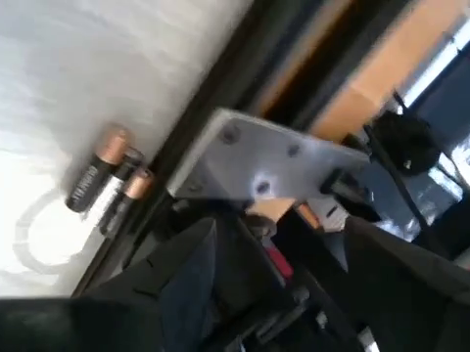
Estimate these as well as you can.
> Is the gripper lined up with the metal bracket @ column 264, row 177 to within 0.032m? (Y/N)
Y
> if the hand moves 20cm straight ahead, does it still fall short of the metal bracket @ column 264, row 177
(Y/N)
N
